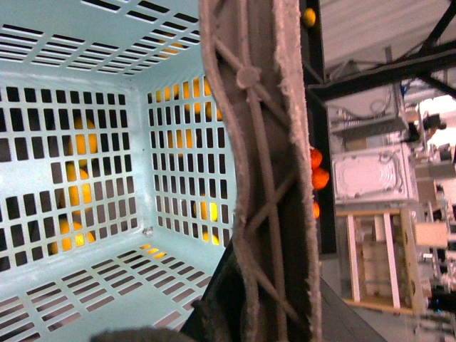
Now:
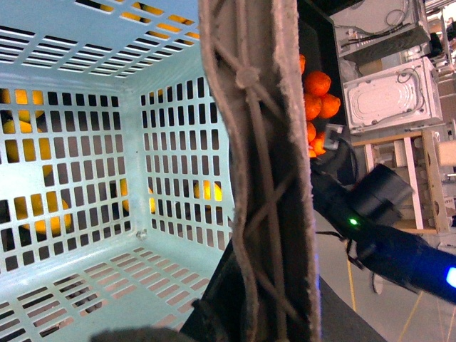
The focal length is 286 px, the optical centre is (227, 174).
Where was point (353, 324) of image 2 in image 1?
on the gripper
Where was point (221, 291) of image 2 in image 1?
on the gripper
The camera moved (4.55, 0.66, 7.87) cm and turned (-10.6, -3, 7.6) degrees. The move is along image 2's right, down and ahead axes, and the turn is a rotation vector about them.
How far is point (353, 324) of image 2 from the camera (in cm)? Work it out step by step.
Same point in image 1: it moves with the camera, so can't triangulate
Estimated depth ≈ 5.7 cm
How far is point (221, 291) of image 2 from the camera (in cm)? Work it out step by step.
Same point in image 1: it moves with the camera, so can't triangulate
Estimated depth ≈ 6.4 cm
